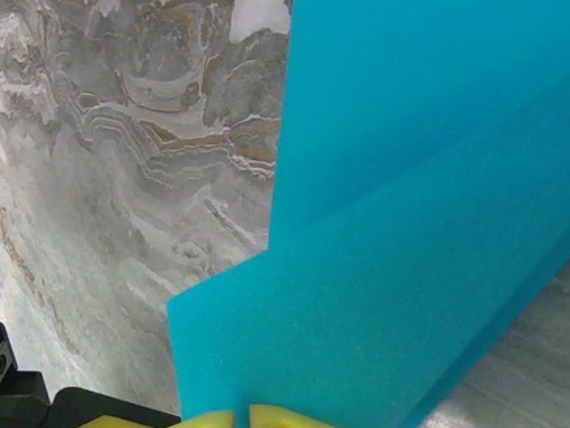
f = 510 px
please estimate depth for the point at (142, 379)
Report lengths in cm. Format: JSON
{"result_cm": 18}
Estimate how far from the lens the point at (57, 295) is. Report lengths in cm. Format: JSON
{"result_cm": 23}
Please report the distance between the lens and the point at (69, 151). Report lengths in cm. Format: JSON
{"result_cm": 21}
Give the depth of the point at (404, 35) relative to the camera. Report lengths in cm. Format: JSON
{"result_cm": 10}
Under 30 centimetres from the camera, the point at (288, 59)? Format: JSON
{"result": true}
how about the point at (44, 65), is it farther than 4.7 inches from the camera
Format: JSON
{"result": true}
